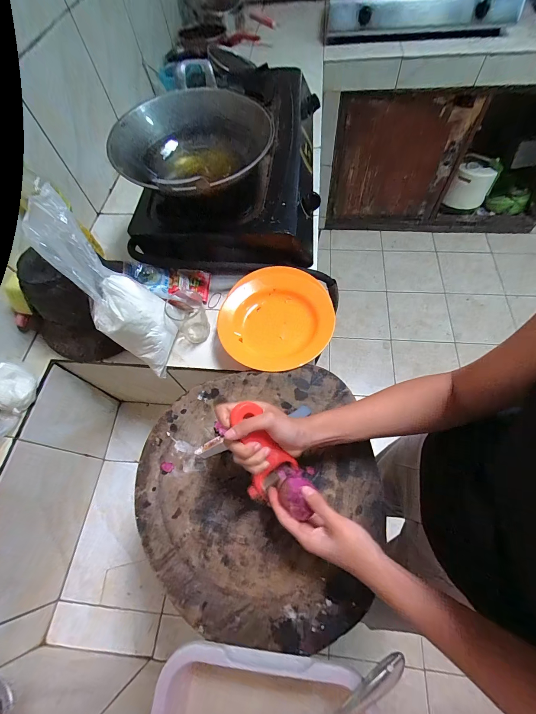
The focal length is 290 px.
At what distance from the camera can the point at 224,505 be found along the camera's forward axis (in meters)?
0.414

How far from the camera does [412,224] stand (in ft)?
5.488

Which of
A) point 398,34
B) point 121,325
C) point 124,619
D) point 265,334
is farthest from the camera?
point 398,34

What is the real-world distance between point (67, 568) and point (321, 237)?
5.773ft

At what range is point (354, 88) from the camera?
114.4 cm

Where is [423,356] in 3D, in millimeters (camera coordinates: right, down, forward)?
(739, -1, 1392)

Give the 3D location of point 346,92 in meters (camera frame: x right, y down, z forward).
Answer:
(0.305, -1.032, 1.144)

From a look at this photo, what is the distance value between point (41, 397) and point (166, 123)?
1.994 feet

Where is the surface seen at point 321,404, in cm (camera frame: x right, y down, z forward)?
(8.6, 7.6, 46.8)

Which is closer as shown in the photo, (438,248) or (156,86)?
(156,86)

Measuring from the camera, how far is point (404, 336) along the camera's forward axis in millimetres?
1434

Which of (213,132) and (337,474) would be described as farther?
(213,132)

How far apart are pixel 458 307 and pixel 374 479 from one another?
1.411m

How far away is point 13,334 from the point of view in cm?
58.3

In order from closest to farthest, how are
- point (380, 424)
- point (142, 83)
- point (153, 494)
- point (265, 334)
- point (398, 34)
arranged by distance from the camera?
point (380, 424) → point (153, 494) → point (265, 334) → point (142, 83) → point (398, 34)

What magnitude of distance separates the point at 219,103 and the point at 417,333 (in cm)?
125.3

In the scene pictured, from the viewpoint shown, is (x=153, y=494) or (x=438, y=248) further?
(x=438, y=248)

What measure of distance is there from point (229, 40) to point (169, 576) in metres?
1.614

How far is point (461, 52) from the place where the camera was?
1041 mm

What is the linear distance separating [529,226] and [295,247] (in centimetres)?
178.5

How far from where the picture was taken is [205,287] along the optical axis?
64.2 cm

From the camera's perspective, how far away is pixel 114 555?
0.684 m

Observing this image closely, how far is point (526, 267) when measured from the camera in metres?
1.536
